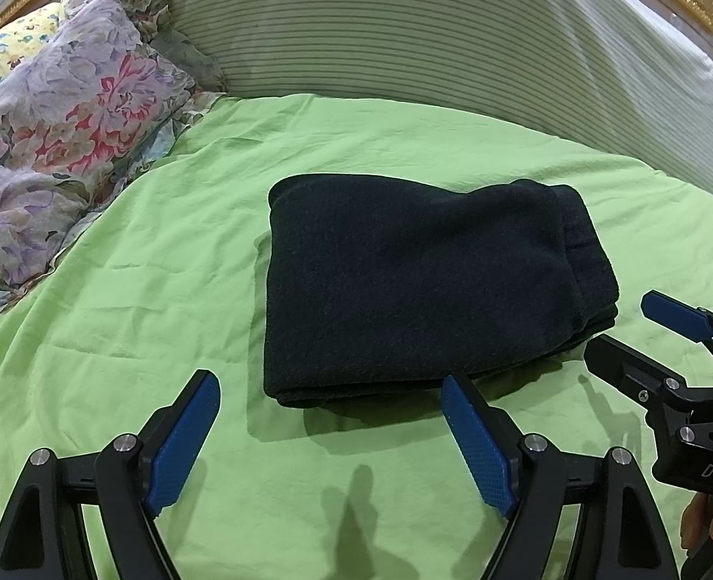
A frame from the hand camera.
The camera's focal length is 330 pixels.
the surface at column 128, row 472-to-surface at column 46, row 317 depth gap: 13.4 centimetres
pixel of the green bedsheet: column 132, row 332
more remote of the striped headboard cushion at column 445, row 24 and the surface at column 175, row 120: the surface at column 175, row 120
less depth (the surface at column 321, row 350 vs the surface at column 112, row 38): the surface at column 321, row 350
